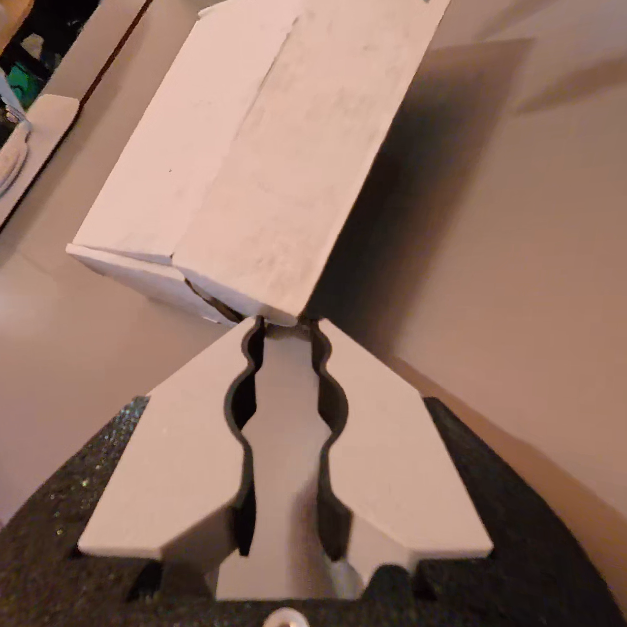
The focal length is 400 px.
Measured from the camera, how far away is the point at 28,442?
23.8cm

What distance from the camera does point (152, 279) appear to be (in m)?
0.169

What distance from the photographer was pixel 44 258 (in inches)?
13.50

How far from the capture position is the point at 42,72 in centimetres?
163.5

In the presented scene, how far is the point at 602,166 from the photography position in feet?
0.502

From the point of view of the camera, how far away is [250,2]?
20.1 centimetres

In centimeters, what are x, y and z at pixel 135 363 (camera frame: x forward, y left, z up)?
(22.4, 10.6, -3.1)

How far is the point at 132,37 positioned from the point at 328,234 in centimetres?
47.1

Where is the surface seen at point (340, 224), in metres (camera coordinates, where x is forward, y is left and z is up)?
(0.135, -0.008, 0.027)

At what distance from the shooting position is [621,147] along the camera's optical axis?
153 mm

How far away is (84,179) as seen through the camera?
36.9cm

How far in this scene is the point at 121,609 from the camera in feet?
0.158

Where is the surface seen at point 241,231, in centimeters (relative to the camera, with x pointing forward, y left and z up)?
(13.8, 2.5, 2.6)
